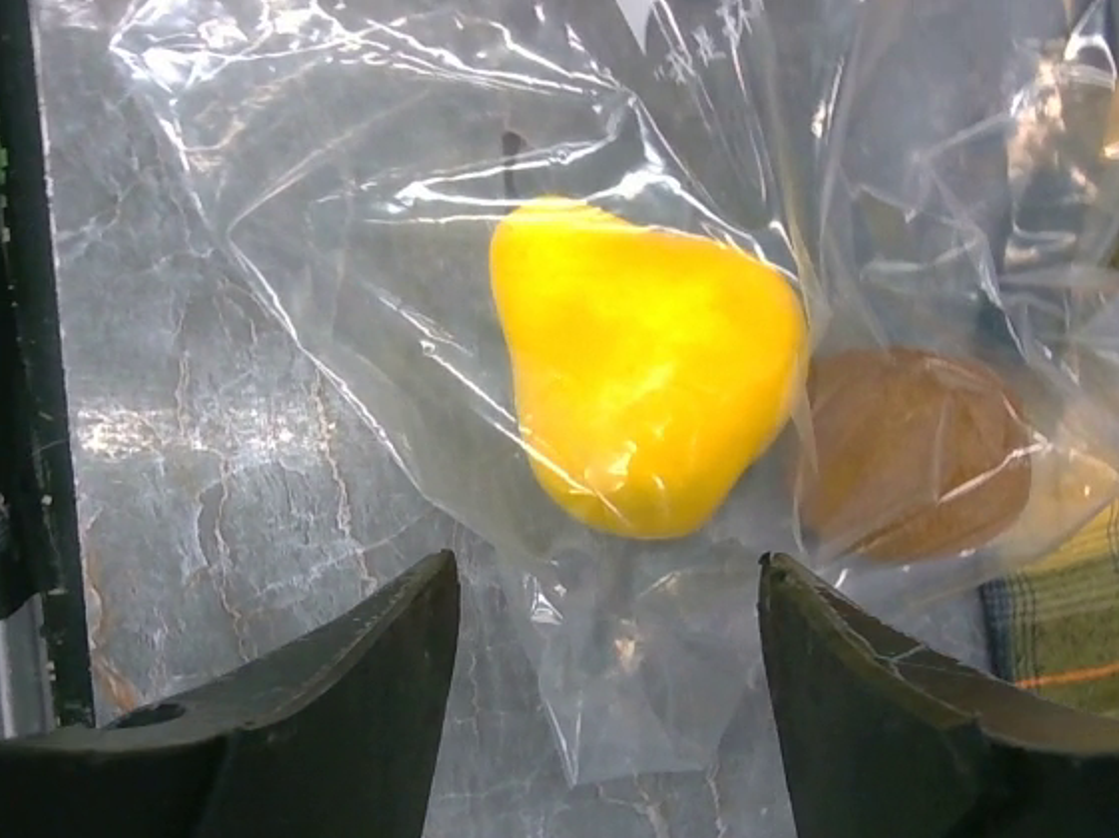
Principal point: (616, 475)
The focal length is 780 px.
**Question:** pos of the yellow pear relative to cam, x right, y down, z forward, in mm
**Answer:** [10, -30, 174]

